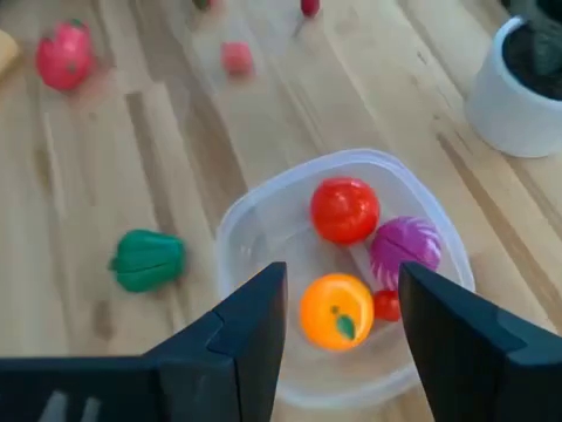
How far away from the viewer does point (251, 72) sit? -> Estimated at 39.9 centimeters.
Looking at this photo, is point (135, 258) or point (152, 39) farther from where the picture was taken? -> I'd go with point (152, 39).
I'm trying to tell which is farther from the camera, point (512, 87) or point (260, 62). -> Point (260, 62) lies farther out.
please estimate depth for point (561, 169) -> 31.4 centimeters.
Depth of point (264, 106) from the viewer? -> 38.2 centimeters, roughly.
